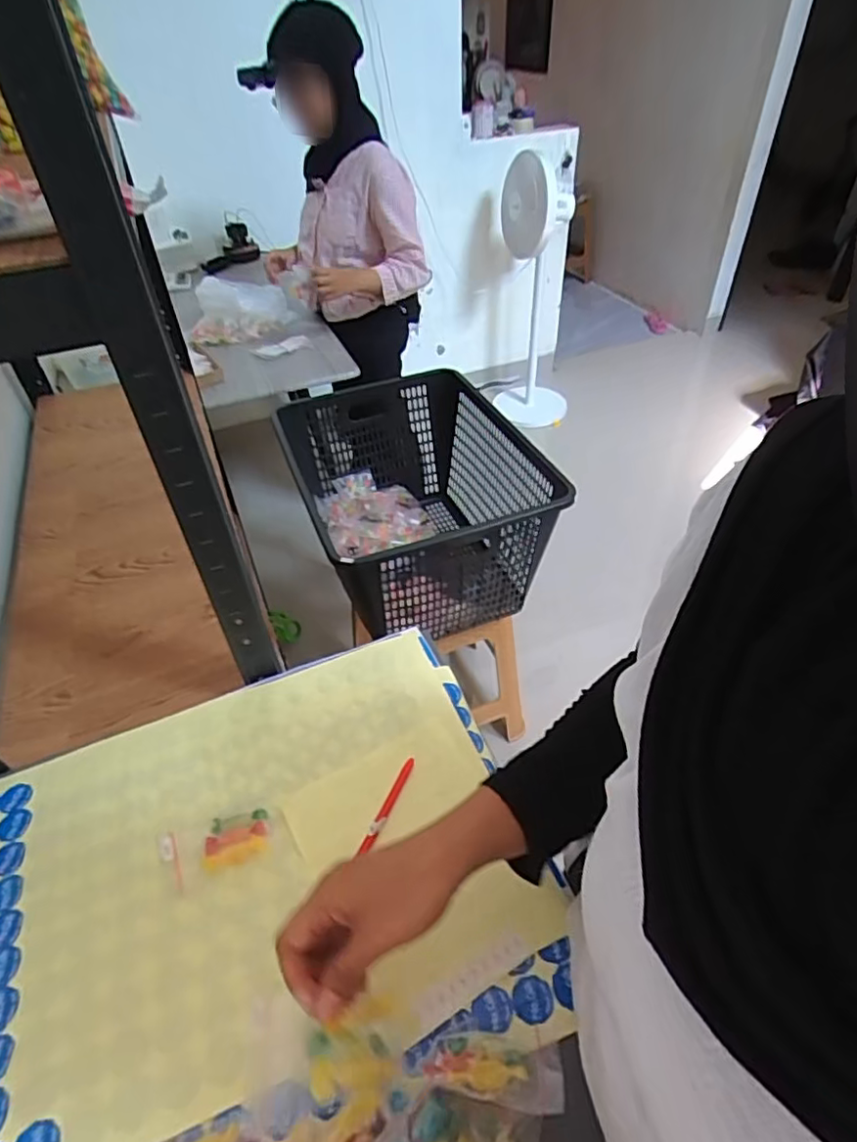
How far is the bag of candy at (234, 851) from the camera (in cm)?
49.9
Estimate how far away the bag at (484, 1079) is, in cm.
38.3
